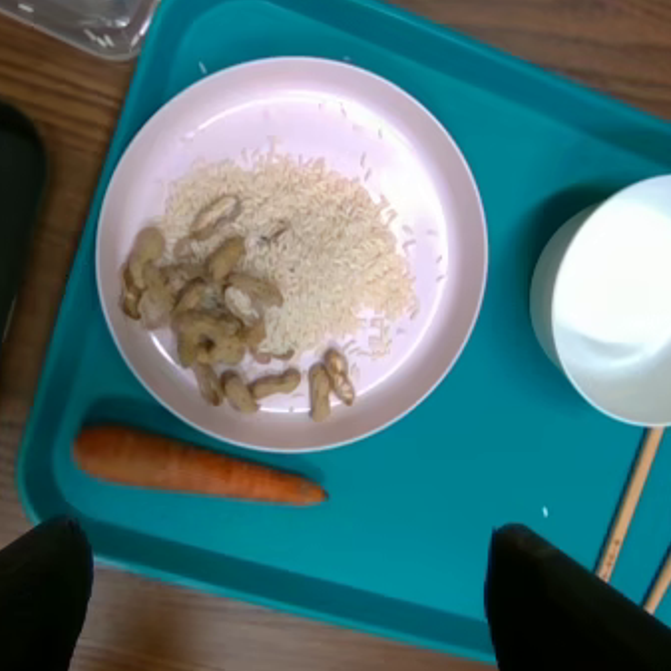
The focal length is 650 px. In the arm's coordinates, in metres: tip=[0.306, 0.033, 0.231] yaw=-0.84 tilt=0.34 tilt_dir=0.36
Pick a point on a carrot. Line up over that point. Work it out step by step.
Carrot: at (126, 456)
Spot straight below the gripper: (232, 330)
Offset right in the picture ~ -0.050 m
Offset up in the picture ~ -0.060 m
Picture right, in the arm's axes = (cos(yaw), sin(yaw)) = (cos(-0.84), sin(-0.84)) = (0.667, -0.745)
Picture up, in the arm's axes = (-sin(yaw), cos(yaw)) = (0.745, 0.667)
Move = offset right * picture right + offset up * picture up = -0.050 * (0.667, -0.745) + (-0.060) * (0.745, 0.667) = (-0.078, -0.003) m
Target = tip + move = (0.306, 0.033) + (-0.078, -0.003) = (0.228, 0.030) m
Distance to move = sqrt((-0.078)**2 + (-0.003)**2) = 0.078 m
Lined up already (within 0.02 m)? 0.078 >= 0.02, so no
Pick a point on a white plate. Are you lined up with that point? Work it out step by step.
White plate: at (309, 106)
Spot straight below the gripper: (232, 330)
Offset right in the picture ~ 0.038 m
Offset up in the picture ~ 0.105 m
Picture right, in the arm's axes = (cos(yaw), sin(yaw)) = (cos(-0.84), sin(-0.84)) = (0.667, -0.745)
Picture up, in the arm's axes = (-sin(yaw), cos(yaw)) = (0.745, 0.667)
Move = offset right * picture right + offset up * picture up = 0.038 * (0.667, -0.745) + 0.105 * (0.745, 0.667) = (0.104, 0.042) m
Target = tip + move = (0.306, 0.033) + (0.104, 0.042) = (0.410, 0.075) m
Distance to move = sqrt(0.104**2 + 0.042**2) = 0.112 m
Lined up (within 0.02 m)? 0.112 >= 0.02, so no
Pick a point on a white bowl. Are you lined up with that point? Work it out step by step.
White bowl: at (658, 277)
Spot straight below the gripper: (232, 330)
Offset right in the picture ~ 0.229 m
Offset up in the picture ~ 0.023 m
Picture right, in the arm's axes = (cos(yaw), sin(yaw)) = (cos(-0.84), sin(-0.84)) = (0.667, -0.745)
Picture up, in the arm's axes = (-sin(yaw), cos(yaw)) = (0.745, 0.667)
Move = offset right * picture right + offset up * picture up = 0.229 * (0.667, -0.745) + 0.023 * (0.745, 0.667) = (0.170, -0.155) m
Target = tip + move = (0.306, 0.033) + (0.170, -0.155) = (0.476, -0.122) m
Distance to move = sqrt(0.170**2 + (-0.155)**2) = 0.230 m
Lined up (within 0.02 m)? 0.230 >= 0.02, so no
